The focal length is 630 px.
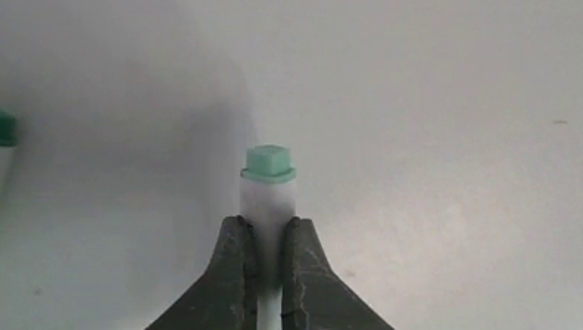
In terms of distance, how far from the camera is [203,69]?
0.508 feet

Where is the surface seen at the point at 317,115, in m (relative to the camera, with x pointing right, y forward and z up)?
(0.007, 0.165, 0.013)

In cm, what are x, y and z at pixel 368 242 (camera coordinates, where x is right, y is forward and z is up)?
(2.1, 17.6, -2.1)

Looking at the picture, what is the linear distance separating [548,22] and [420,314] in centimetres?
9.2

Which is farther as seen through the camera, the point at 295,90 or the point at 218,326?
the point at 295,90

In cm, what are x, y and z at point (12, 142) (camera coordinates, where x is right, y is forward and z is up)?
(-6.3, 14.2, 0.5)

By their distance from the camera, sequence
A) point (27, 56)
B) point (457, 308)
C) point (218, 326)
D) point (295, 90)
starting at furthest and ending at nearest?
1. point (457, 308)
2. point (295, 90)
3. point (27, 56)
4. point (218, 326)

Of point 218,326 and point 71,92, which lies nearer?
point 218,326

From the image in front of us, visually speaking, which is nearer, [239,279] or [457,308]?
[239,279]

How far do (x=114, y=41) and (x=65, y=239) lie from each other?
1.91 inches

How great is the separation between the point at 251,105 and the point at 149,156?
0.028 metres

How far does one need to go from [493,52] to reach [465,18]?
13mm

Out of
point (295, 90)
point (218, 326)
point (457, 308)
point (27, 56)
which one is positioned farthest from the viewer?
point (457, 308)

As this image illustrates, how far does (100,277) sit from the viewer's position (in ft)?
0.509

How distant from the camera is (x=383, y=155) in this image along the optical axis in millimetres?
173

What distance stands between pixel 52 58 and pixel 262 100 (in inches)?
2.01

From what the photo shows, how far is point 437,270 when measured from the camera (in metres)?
0.184

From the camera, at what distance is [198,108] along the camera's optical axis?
0.156m

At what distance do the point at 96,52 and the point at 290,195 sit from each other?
2.23 inches

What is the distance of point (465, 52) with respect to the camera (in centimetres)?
17.5

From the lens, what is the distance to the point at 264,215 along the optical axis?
14.3 cm

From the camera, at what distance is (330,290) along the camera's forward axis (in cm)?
9.8

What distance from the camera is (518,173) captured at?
18.7 centimetres
